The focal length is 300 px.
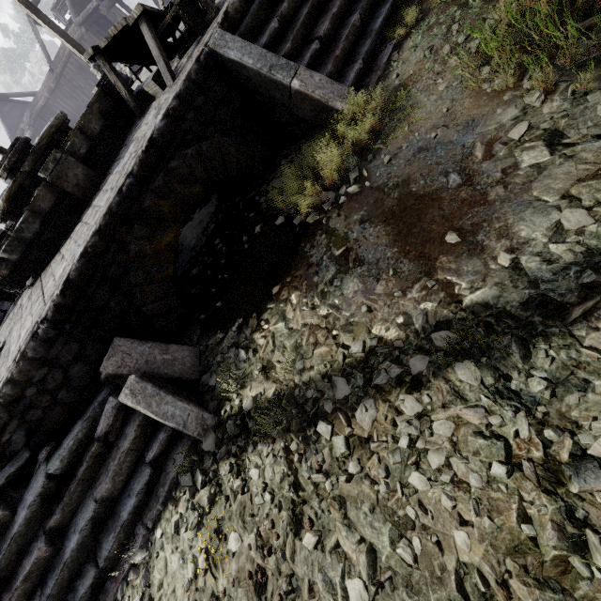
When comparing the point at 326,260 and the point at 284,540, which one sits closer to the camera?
the point at 284,540

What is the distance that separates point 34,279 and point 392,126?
7164 mm

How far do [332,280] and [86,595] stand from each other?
430 centimetres

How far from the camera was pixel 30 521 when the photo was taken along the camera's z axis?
10.9 ft

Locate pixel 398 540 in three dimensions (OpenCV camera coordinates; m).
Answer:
(0.61, 1.49, 1.87)

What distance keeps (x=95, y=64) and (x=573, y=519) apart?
1645cm

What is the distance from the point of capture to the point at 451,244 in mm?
2420

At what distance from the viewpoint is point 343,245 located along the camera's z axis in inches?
125

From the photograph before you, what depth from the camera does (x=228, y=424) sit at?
3.13 m

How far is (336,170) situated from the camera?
11.9ft

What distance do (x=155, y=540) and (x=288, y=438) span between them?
2046 mm

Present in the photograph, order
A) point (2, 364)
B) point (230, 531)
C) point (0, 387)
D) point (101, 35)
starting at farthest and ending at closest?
1. point (101, 35)
2. point (2, 364)
3. point (0, 387)
4. point (230, 531)

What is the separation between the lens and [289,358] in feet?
9.89

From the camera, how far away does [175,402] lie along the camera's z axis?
335 centimetres

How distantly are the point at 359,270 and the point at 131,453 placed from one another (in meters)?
3.25

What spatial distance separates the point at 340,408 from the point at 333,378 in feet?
0.83

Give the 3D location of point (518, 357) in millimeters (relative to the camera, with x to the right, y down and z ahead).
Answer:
(1343, 350, 1849)

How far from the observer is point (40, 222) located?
5562mm

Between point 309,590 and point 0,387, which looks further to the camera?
point 0,387

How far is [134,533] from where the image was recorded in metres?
3.32

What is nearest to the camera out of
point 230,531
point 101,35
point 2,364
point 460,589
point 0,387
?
point 460,589

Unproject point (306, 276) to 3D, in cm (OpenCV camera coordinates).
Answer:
(7, -27, 335)

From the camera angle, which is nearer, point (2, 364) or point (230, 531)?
point (230, 531)
